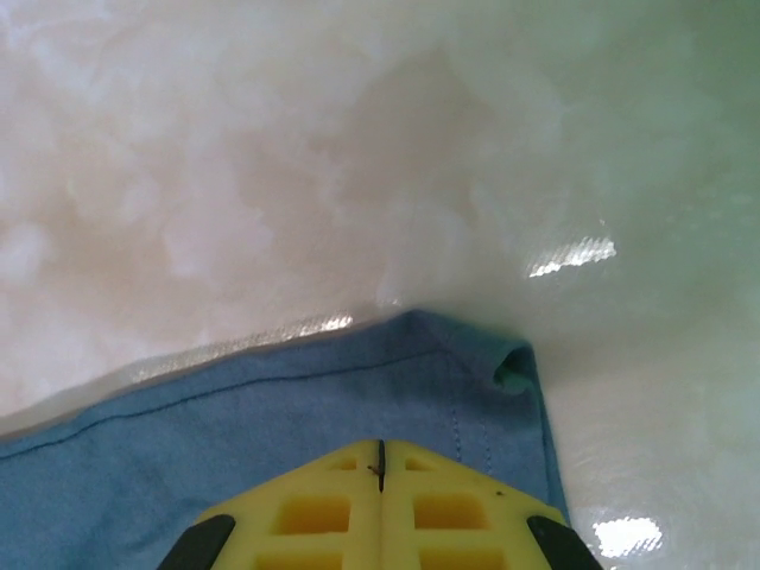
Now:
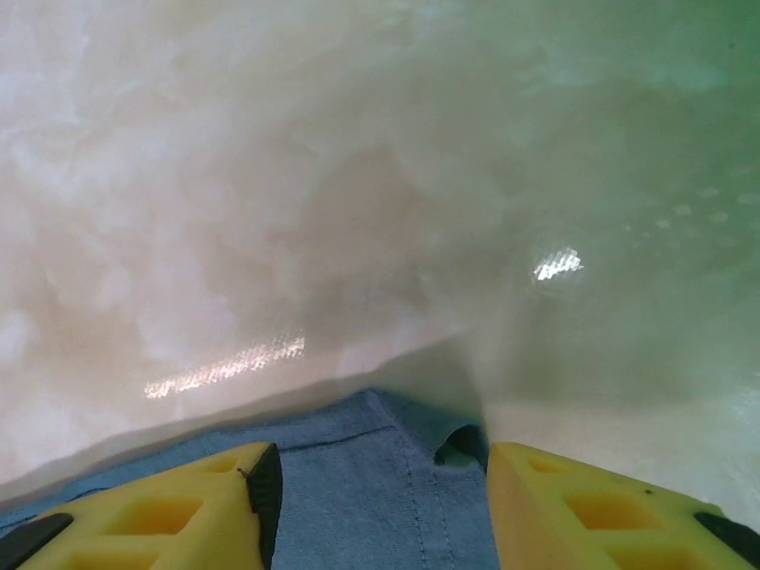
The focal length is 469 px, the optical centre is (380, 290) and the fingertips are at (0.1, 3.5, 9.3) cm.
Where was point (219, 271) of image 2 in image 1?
[255, 182]
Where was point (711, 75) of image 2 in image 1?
out of view
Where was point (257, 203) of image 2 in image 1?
[300, 110]
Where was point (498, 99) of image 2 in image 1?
out of view
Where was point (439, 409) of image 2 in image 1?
[488, 330]
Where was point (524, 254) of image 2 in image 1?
[582, 166]
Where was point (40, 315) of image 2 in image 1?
[57, 230]
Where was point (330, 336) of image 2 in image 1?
[372, 251]
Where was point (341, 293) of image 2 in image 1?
[385, 206]
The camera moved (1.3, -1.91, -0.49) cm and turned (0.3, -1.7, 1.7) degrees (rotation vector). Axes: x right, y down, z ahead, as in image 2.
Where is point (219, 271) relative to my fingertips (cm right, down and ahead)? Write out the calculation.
Match in image 1: (255, 182)
Lens distortion: small
Corrected for the turn = (255, 182) rotated by (-0.3, 1.7, -1.7) degrees = (267, 189)
Shift in y = 189 - 271 = -82 px
Pixels from centre = 189 - 290 = -101 px
Depth = (focal length * move down - pixels from centre * move ahead) / shift = (469 * (-1.91) - (-101) * (-0.49)) / (-82) = (-895.79 - 49.49) / (-82) = -945.28 / (-82) = 11.5 cm
Right of the camera = (x - centre x) * depth / focal length = (219 - 380) * 11.5 / 469 = -3.9 cm
Down from the camera = (y - centre y) * depth / focal length = (271 - 290) * 11.5 / 469 = -0.5 cm
From the fingertips = (right, down, depth) - fingertips = (-3.9, -0.5, 11.5) - (0.1, 3.5, 9.3) = (-4.0, -4.0, 2.2) cm
Between the fingers? no
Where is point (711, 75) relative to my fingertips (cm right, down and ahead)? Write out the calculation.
Match in image 1: out of view, so can't triangulate
Depth ~ 8.9 cm
Right of the camera = (x - centre x) * depth / focal length = (711 - 380) * 8.9 / 469 = 6.3 cm
Down from the camera = (y - centre y) * depth / focal length = (75 - 290) * 8.9 / 469 = -4.1 cm
From the fingertips = (right, down, depth) - fingertips = (6.3, -4.1, 8.9) - (0.1, 3.5, 9.3) = (6.2, -7.6, -0.4) cm
Between the fingers? no
